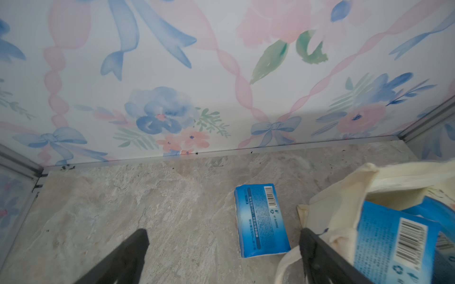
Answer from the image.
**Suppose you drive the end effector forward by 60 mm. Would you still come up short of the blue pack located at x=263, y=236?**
Yep

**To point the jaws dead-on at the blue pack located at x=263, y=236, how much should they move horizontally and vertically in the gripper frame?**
Aligning the claw with the blue pack located at x=263, y=236 in the tool frame takes 77 mm right and 204 mm down.

